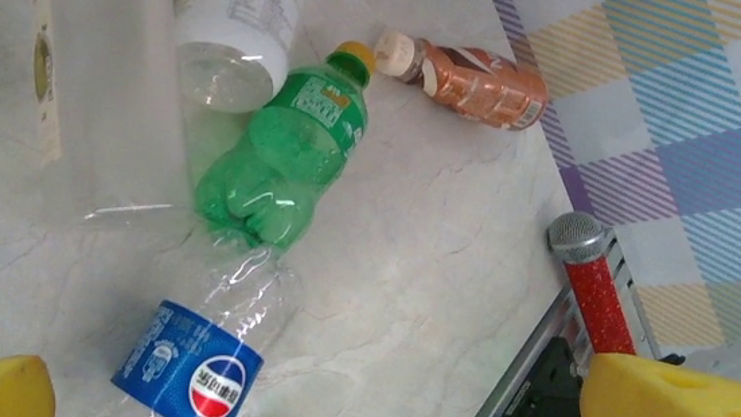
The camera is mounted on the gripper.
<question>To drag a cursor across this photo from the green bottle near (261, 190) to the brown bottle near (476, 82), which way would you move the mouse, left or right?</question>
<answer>Right.</answer>
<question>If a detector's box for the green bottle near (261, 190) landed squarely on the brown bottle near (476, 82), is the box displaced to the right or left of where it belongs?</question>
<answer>Right.</answer>
